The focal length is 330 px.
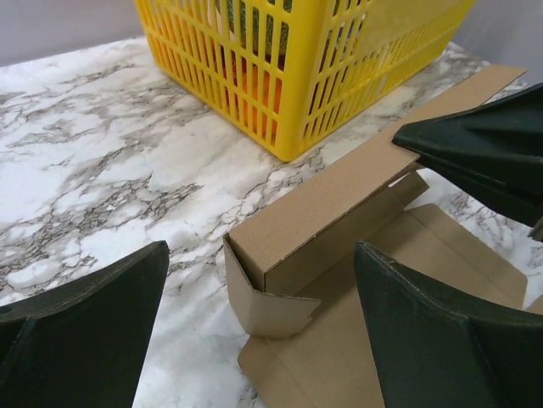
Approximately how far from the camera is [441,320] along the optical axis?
73 millimetres

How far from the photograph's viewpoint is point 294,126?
12.64 inches

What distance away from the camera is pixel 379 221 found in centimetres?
33.9

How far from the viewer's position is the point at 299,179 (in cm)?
36.9

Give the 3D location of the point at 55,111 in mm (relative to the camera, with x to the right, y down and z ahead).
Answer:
(-266, -117, 401)

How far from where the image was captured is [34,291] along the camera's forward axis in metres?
0.27

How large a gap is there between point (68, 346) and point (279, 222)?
10.6cm

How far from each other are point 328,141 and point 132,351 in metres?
0.35

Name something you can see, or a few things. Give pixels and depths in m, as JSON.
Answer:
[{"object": "upright wall", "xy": [327, 201], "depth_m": 0.174}]

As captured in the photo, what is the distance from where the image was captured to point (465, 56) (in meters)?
0.58

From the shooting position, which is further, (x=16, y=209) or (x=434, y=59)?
(x=434, y=59)

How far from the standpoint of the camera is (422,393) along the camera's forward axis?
8.3 centimetres

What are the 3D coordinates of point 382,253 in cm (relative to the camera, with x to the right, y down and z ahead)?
(4.1, 1.7, 12.7)

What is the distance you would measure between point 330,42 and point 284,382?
0.26 meters

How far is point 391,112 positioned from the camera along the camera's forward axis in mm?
459

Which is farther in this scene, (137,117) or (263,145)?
(137,117)

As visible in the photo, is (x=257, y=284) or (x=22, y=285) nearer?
(x=257, y=284)

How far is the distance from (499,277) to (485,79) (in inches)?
7.26
